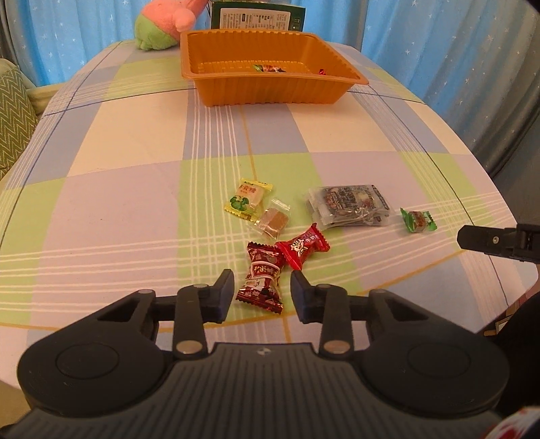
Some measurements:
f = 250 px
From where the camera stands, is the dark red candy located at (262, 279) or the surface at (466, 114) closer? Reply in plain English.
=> In the comparison between the dark red candy located at (262, 279) and the surface at (466, 114), the closer to the camera is the dark red candy located at (262, 279).
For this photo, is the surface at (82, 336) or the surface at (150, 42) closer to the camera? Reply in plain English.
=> Comparing the surface at (82, 336) and the surface at (150, 42), the smaller distance from the camera belongs to the surface at (82, 336).
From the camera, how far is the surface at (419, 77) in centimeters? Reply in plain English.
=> The surface at (419, 77) lies at roughly 75.6 cm from the camera.
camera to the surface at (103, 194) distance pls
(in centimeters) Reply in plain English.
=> The distance between the lens and the surface at (103, 194) is 21.8 cm.
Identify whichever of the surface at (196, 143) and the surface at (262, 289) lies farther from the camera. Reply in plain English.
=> As for the surface at (196, 143) and the surface at (262, 289), the farther away is the surface at (196, 143).
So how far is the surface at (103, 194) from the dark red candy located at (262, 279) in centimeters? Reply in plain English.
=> The direct distance between the surface at (103, 194) and the dark red candy located at (262, 279) works out to 18.0 cm.
